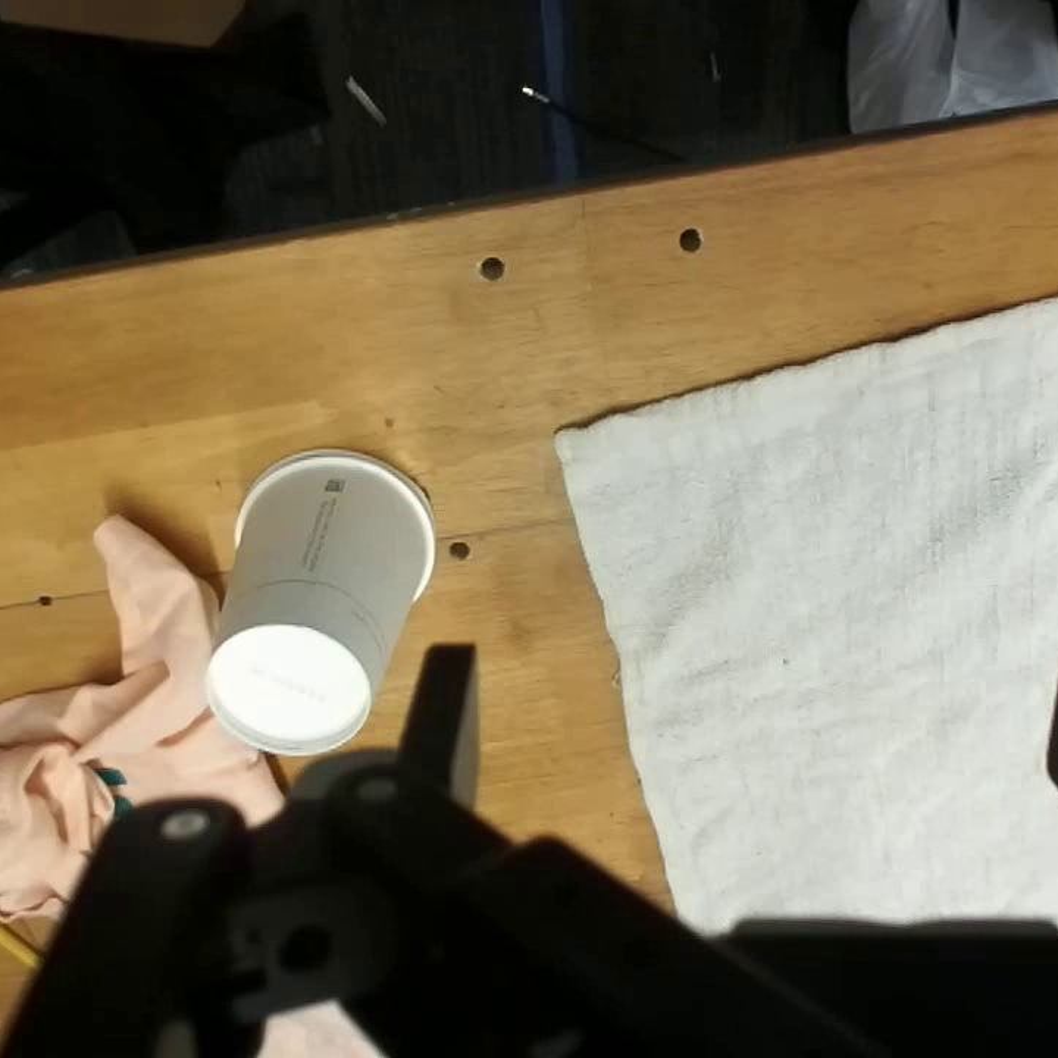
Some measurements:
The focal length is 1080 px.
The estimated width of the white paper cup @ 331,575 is 7cm.
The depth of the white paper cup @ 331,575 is 41cm.
